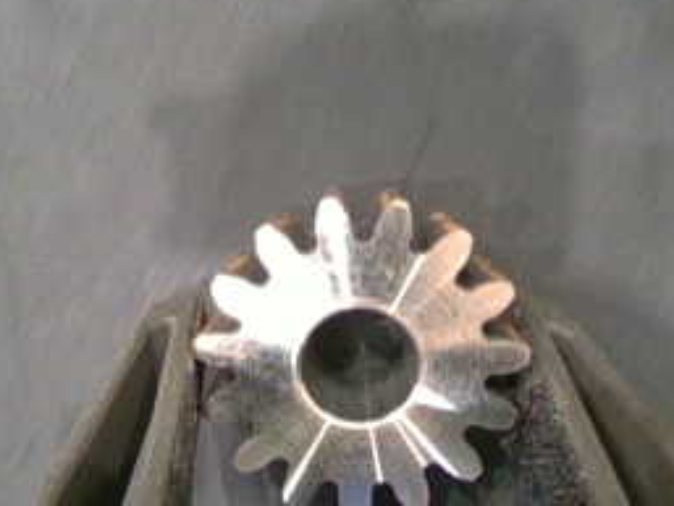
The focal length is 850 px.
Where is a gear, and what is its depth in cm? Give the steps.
Position in the image: (360, 352)
Opposite edges: (244, 419), (507, 282)
Size in pixels = √((507 - 244)² + (419 - 282)²) = 297 px
True size ≈ 3.9 cm
Depth = focal length · true size / size in pixels = 850 · 3.9 / 297 = 11.2 cm
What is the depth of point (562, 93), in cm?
12.1
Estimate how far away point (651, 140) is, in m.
0.12
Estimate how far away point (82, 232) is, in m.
0.13
